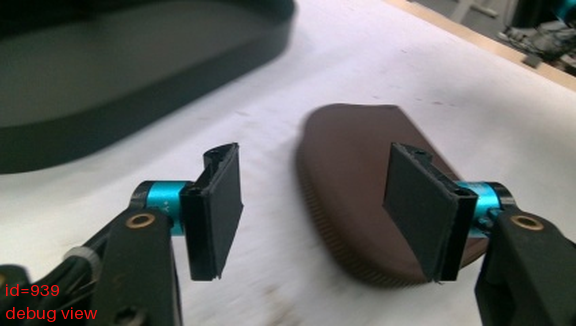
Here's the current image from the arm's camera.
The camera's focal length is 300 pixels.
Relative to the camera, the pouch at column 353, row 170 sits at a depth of 176 mm.
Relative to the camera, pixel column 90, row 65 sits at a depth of 207 mm.
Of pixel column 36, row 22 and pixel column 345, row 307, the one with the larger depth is pixel column 36, row 22.
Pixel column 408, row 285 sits 146 mm from the camera.
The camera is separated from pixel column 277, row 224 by 154 mm.
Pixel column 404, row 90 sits 265 mm from the camera.
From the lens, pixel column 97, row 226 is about 136 mm away.
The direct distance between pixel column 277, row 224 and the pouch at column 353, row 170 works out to 57 mm.
